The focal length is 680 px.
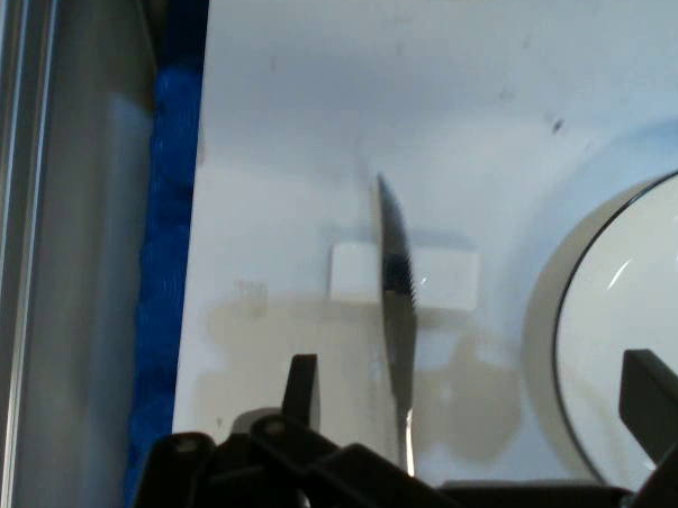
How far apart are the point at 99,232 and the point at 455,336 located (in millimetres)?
370

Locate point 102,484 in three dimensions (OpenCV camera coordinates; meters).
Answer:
(-0.216, 0.211, 0.628)

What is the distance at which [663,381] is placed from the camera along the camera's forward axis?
14.8 cm

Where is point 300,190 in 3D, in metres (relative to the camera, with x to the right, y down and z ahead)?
(-0.020, -0.034, 0.364)

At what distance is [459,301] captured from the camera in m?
0.330

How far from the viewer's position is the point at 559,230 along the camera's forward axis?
339 millimetres

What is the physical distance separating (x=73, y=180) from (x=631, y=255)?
0.417 meters

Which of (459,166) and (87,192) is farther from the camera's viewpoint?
(87,192)

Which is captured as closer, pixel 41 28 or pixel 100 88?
pixel 41 28

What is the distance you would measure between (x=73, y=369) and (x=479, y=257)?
383 millimetres

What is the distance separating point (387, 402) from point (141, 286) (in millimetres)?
326

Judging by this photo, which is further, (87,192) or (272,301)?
(87,192)

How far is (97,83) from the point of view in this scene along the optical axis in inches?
22.30

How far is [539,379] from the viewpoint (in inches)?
13.38

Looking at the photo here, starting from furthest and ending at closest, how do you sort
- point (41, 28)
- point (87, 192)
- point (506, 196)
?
1. point (87, 192)
2. point (41, 28)
3. point (506, 196)

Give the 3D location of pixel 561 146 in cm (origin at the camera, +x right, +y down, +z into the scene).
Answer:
(11.1, -5.4, 34.0)

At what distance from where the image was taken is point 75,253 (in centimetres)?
55.7

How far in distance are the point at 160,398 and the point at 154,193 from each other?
180 mm

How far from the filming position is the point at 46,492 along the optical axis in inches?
21.32

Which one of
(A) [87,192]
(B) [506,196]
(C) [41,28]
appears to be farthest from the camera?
(A) [87,192]

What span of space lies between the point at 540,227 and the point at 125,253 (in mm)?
416

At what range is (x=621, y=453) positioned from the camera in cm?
32.4

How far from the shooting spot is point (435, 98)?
352 millimetres
